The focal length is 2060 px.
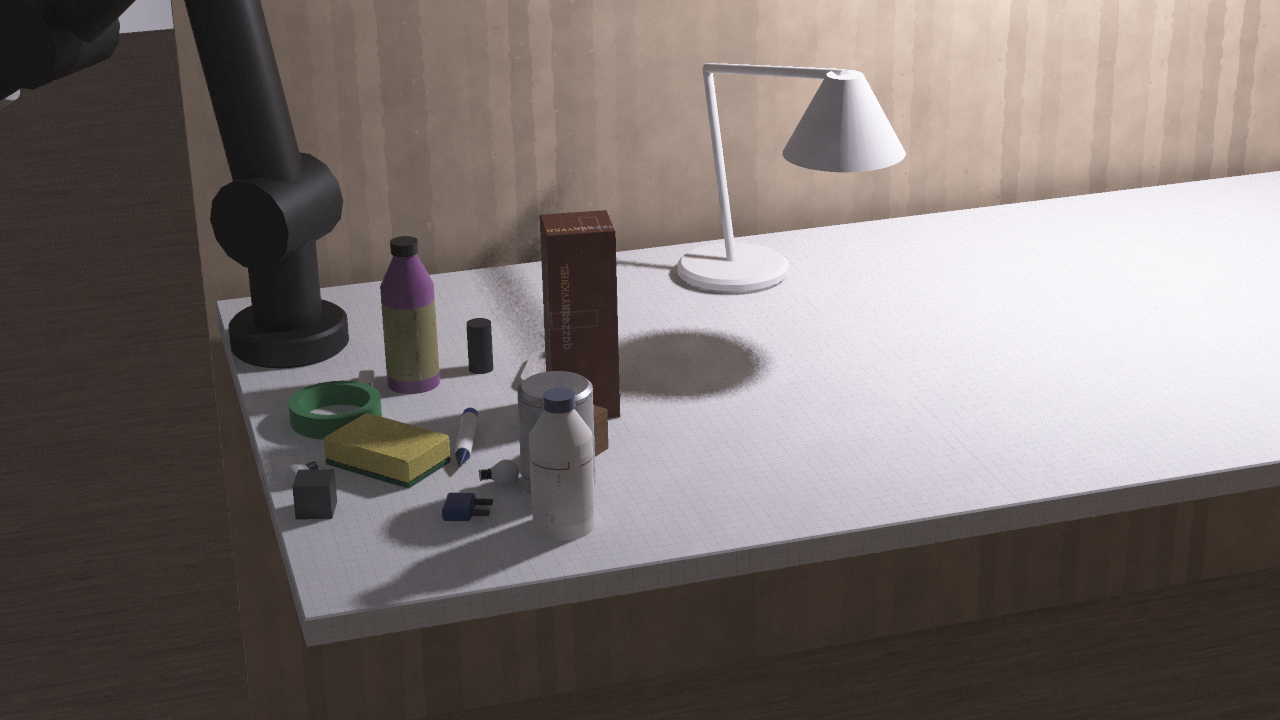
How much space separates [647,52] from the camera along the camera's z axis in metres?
2.594

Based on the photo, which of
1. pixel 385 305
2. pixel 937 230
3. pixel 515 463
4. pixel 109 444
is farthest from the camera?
pixel 109 444

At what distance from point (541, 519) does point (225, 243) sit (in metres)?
0.583

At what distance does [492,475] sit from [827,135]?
537mm

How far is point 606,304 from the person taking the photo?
2.148 metres

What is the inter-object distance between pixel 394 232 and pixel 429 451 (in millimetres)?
581

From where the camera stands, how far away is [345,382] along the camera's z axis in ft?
7.355

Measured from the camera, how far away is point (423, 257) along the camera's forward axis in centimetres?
261.5

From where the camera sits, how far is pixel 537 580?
1.889 metres

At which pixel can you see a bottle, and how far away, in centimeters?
(561, 470), 192.7 centimeters

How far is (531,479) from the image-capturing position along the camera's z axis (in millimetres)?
1954

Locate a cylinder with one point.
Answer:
[479, 345]

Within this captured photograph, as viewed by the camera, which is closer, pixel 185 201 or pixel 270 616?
pixel 270 616

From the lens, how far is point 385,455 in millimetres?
2063

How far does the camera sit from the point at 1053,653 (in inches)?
118.18

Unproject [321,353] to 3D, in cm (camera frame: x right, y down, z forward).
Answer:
(-36.3, -0.7, 234.6)

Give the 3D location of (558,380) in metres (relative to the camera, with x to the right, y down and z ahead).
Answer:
(-0.080, 0.020, 2.028)

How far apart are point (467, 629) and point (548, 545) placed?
3.052 ft

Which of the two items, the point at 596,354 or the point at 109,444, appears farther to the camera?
the point at 109,444
